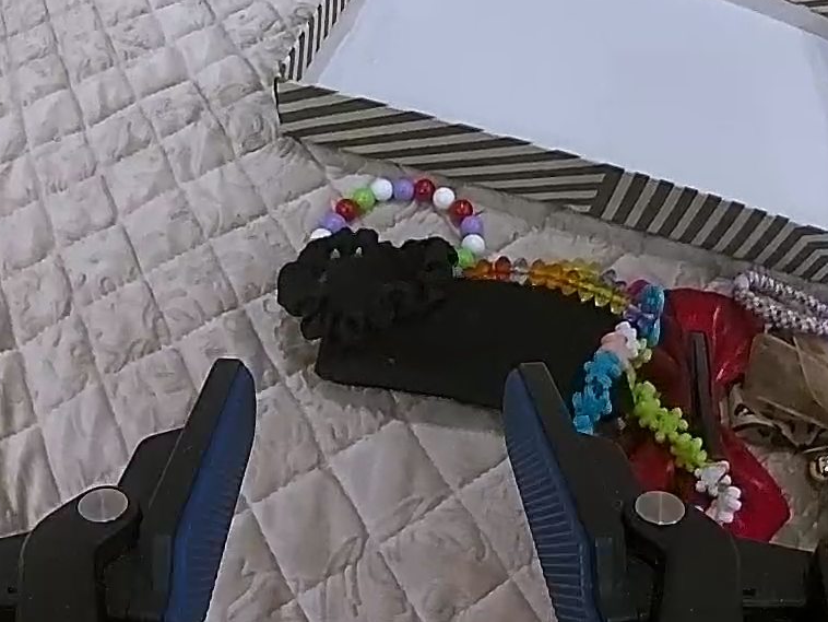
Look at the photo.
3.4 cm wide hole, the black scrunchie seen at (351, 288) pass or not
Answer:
No.
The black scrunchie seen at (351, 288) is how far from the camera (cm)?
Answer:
23.5
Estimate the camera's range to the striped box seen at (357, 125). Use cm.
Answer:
29.0
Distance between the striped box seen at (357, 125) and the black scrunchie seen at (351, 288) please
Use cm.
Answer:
8.5
